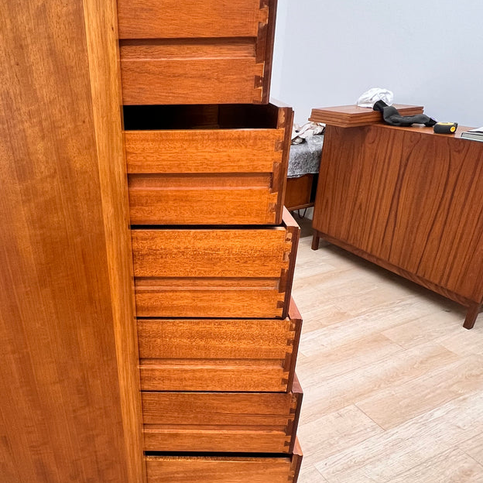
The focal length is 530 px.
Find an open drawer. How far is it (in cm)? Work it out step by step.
Location: (207, 165)
Edge pixels: (127, 166), (287, 159)
Size in the image = sqrt((287 - 127)^2 + (166 - 159)^2) = 160 px
True size ≈ 27.0 cm
Distance = focal length * true size / size in the image = 530 * 27.0 / 160 = 89.4 cm
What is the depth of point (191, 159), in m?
0.861
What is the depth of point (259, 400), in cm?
109.5
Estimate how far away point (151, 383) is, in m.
1.076
